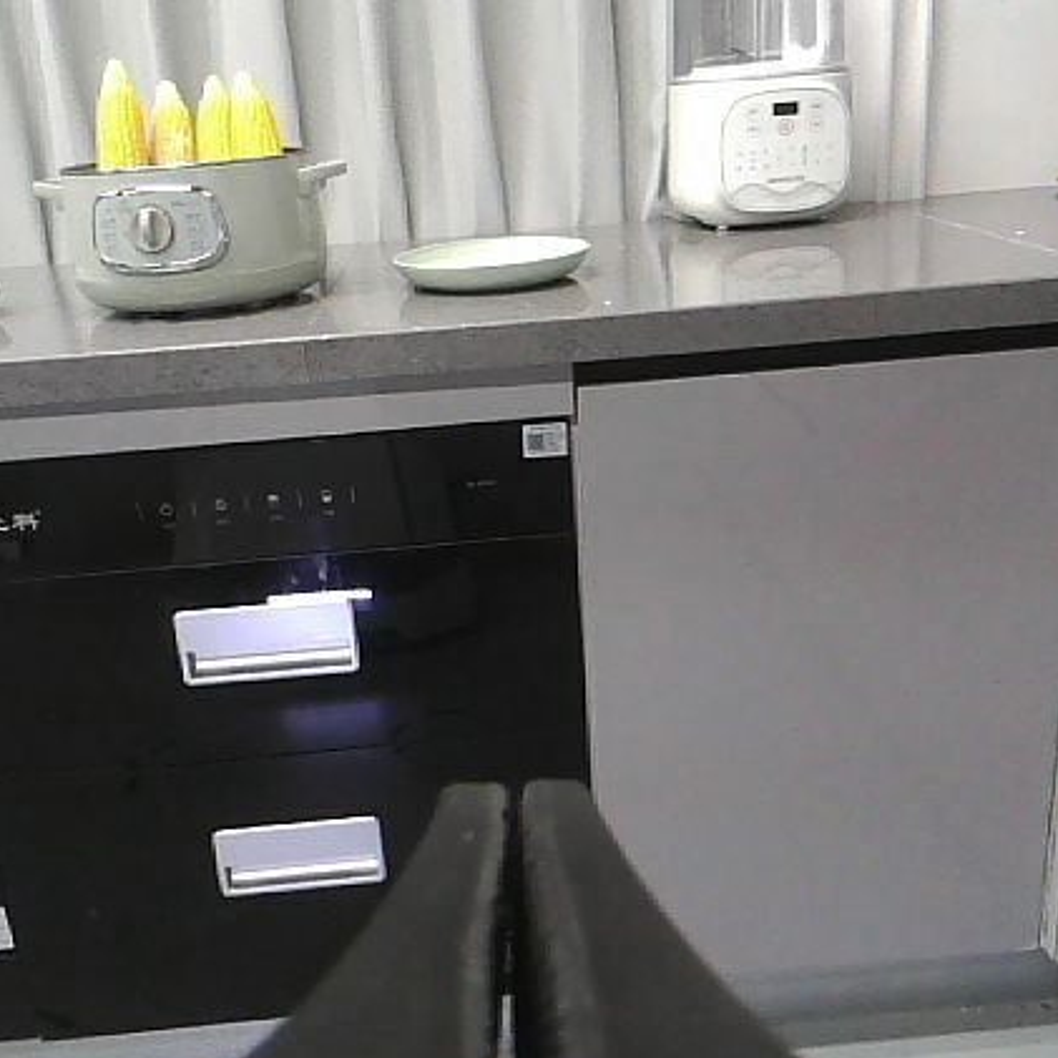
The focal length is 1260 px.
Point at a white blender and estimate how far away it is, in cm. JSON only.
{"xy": [760, 114], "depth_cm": 140.8}
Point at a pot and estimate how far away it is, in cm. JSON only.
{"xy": [179, 237], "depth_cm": 112.0}
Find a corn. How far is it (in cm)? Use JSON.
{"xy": [174, 124], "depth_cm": 127.4}
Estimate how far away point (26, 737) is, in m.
1.20
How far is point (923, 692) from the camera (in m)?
1.22
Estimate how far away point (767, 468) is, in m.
1.12
